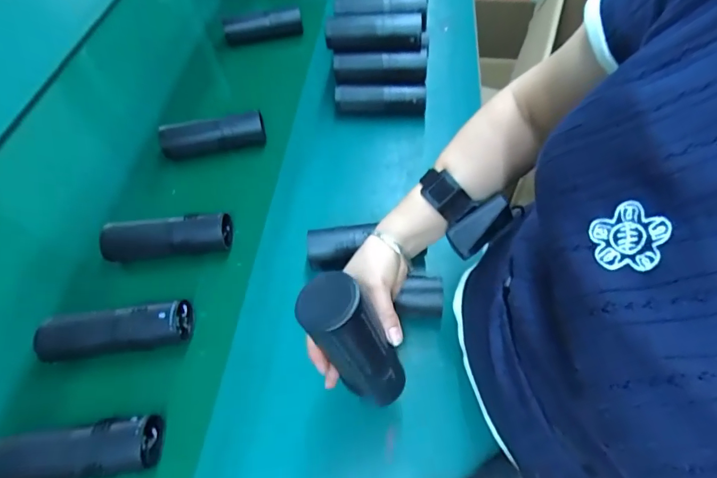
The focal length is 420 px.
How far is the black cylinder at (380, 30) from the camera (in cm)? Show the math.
Edge pixels: (325, 35), (423, 31)
Actual size ≈ 16.9 cm
Size in pixels = √((423 - 325)² + (35 - 31)²) = 98 px
Distance = focal length × actual size / size in pixels = 420 × 16.9 / 98 = 72.4 cm
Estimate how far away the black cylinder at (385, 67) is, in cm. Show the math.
Edge pixels: (332, 70), (427, 67)
Actual size ≈ 16.5 cm
Size in pixels = √((427 - 332)² + (70 - 67)²) = 95 px
Distance = focal length × actual size / size in pixels = 420 × 16.5 / 95 = 72.9 cm
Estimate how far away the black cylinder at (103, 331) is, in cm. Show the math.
Edge pixels: (33, 342), (193, 319)
Actual size ≈ 20.0 cm
Size in pixels = √((193 - 33)² + (342 - 319)²) = 162 px
Distance = focal length × actual size / size in pixels = 420 × 20.0 / 162 = 51.9 cm
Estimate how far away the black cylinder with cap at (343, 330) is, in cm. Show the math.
Edge pixels: (310, 279), (399, 397)
Actual size ≈ 13.1 cm
Size in pixels = √((399 - 310)² + (397 - 279)²) = 148 px
Distance = focal length × actual size / size in pixels = 420 × 13.1 / 148 = 37.2 cm
